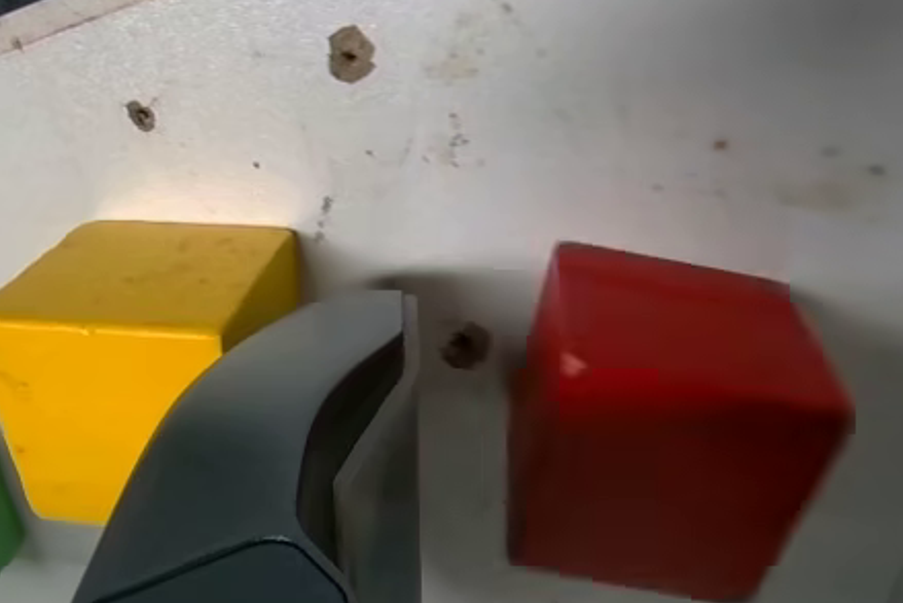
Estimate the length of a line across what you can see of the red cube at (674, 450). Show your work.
True span ≈ 5.5 cm
Opposite edges: (649, 587), (709, 268)
Span in the image = sqrt((709 - 649)^2 + (587 - 268)^2) = 325 px
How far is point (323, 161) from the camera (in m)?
0.141
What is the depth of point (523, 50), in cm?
12.6
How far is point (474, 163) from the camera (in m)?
0.137
